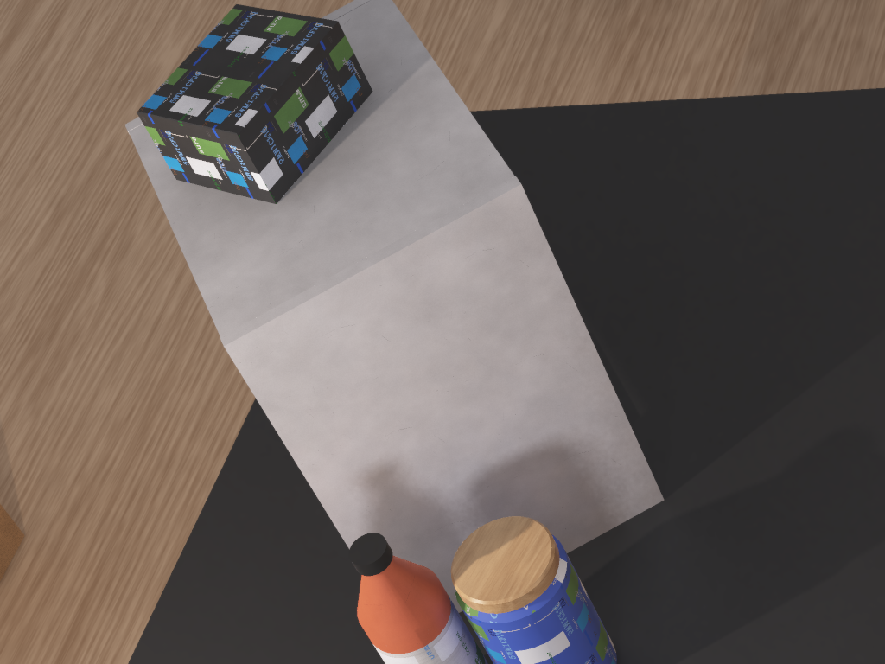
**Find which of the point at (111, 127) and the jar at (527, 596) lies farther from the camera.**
the point at (111, 127)

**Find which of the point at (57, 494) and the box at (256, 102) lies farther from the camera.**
the point at (57, 494)

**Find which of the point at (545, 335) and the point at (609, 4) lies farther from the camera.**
the point at (609, 4)

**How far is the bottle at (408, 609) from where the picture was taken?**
1.6 meters

